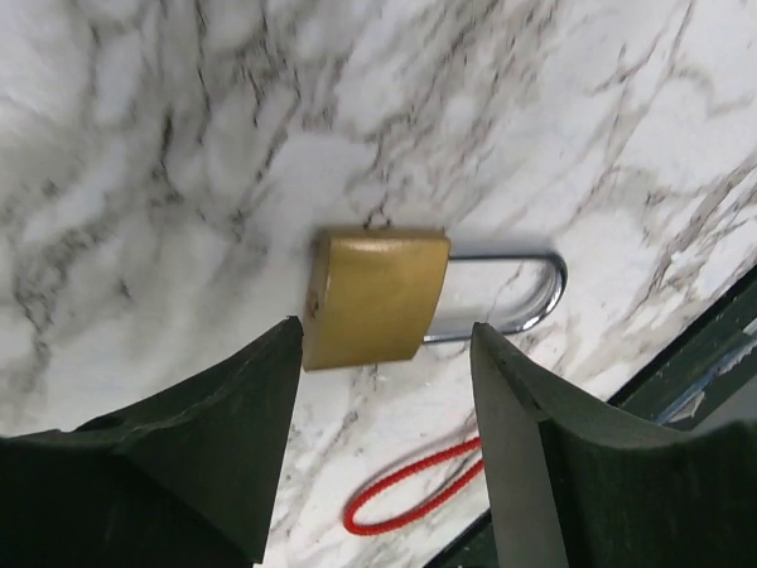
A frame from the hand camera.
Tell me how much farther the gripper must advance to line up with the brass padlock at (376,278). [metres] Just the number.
0.023
